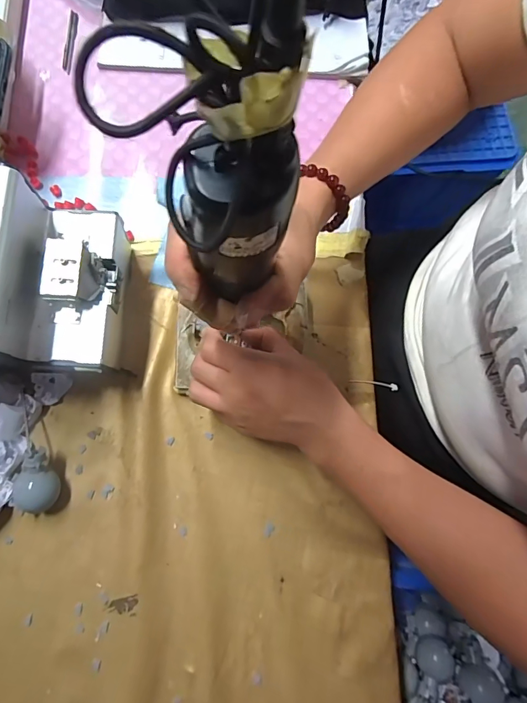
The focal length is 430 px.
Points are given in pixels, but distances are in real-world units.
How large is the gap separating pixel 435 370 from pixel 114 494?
28.1 cm

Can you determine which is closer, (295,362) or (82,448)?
(295,362)

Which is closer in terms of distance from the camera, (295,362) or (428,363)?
(295,362)

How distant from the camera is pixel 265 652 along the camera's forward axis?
37.7 cm

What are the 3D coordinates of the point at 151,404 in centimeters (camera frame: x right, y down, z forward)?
(-10.6, 4.5, 38.1)

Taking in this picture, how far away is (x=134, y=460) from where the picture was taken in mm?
373

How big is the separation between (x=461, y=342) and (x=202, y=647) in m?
0.311

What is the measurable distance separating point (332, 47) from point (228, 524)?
497 millimetres

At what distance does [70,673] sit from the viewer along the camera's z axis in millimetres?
353

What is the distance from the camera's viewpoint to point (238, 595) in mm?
377

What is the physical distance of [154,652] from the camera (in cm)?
36.3

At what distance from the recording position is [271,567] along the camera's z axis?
0.384 metres

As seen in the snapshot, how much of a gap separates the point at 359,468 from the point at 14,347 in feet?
0.797

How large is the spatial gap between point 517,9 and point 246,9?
12.12 inches

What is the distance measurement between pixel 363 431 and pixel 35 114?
0.454 meters

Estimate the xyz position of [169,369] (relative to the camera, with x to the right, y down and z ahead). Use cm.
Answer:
(-9.1, 1.4, 38.8)

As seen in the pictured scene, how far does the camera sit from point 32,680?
0.350 meters

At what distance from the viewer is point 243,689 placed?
14.64 inches

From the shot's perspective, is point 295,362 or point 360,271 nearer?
point 295,362

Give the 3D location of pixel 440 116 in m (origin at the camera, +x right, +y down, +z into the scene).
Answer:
(0.119, -0.166, 0.303)

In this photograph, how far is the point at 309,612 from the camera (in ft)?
1.274
